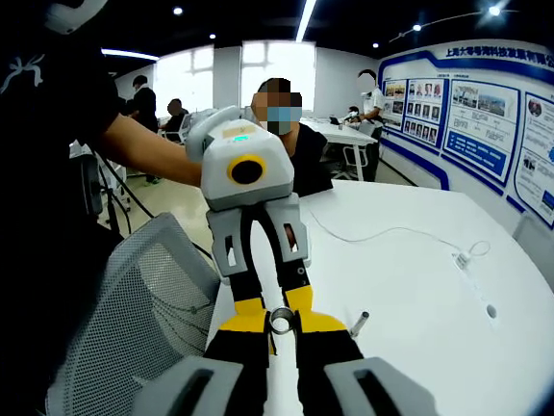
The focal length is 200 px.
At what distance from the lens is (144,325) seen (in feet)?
0.686

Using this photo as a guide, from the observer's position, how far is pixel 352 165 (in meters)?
2.361

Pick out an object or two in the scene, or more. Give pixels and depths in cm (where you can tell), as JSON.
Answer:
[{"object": "pin", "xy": [360, 324], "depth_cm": 23.6}, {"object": "spring", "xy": [281, 320]}]

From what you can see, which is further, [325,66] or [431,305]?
[325,66]

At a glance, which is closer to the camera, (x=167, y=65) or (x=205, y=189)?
(x=205, y=189)

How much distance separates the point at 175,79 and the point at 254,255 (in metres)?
5.243

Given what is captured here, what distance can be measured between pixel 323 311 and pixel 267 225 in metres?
0.216

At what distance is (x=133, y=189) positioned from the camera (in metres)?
2.718

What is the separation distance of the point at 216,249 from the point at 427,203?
82.6cm

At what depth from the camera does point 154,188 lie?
2.725 metres

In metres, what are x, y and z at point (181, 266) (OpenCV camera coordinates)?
(-0.163, 0.097, 0.308)

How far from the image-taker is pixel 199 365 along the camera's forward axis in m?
0.048

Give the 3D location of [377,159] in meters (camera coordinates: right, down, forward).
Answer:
(1.301, -0.644, 2.366)

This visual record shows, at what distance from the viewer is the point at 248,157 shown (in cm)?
13.5

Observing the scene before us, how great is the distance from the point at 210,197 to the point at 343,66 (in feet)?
15.927

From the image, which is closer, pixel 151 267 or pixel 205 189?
pixel 205 189

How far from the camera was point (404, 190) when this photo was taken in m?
0.760

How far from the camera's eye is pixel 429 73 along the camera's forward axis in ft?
6.205
